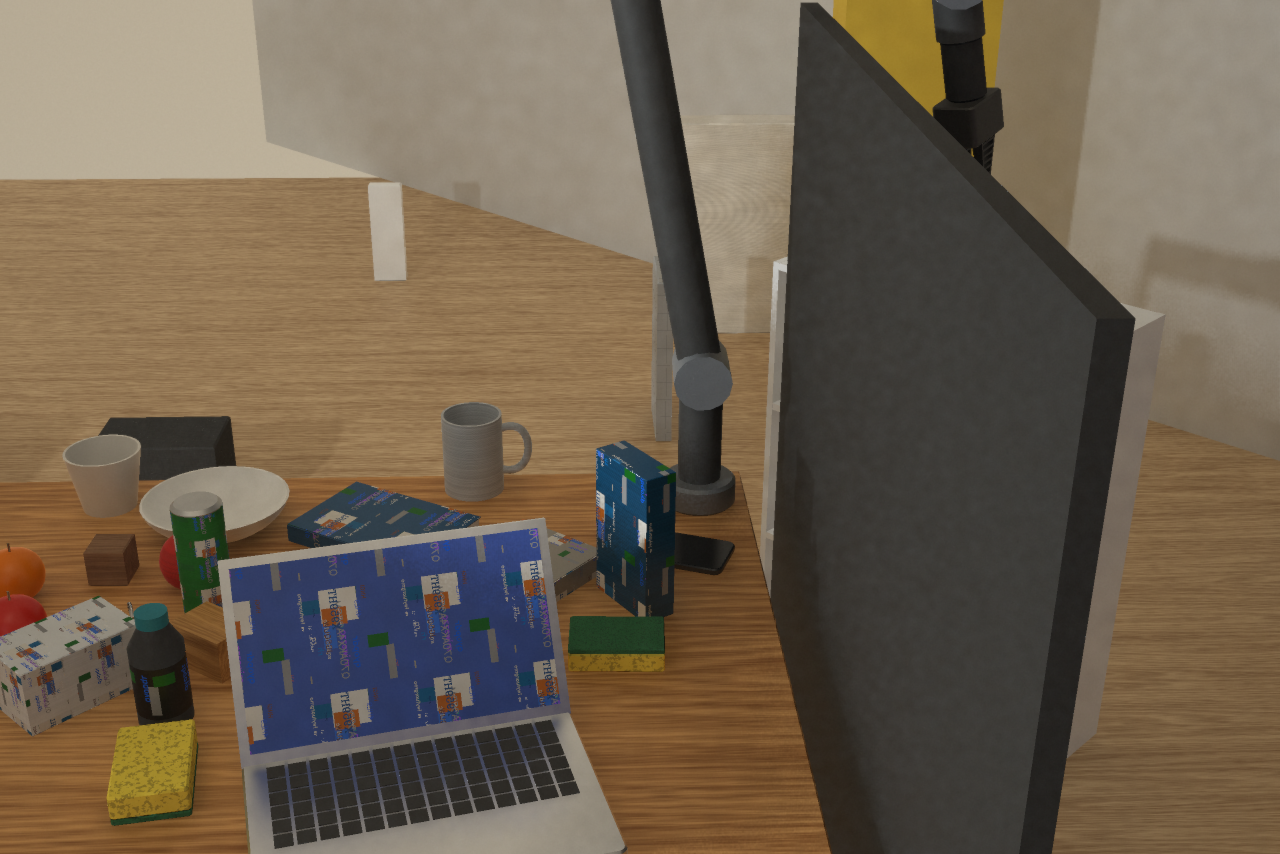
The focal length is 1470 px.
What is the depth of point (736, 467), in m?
3.609
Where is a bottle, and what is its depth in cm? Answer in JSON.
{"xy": [159, 668], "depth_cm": 136.3}
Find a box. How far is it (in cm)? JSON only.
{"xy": [635, 529], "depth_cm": 153.9}
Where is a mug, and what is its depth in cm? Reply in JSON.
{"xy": [477, 451], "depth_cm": 179.7}
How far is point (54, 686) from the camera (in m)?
1.387
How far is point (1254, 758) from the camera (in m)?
2.576
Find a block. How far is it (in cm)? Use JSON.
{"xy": [111, 559], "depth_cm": 162.0}
